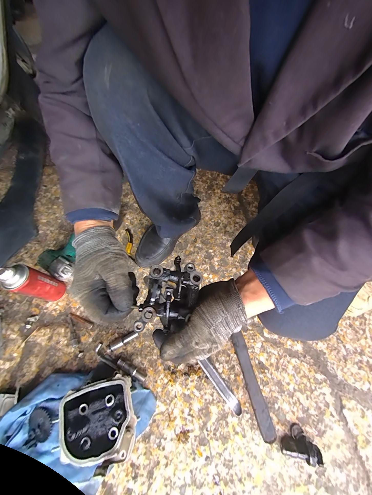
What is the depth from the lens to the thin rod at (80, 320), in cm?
49.5
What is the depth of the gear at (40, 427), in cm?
39.1
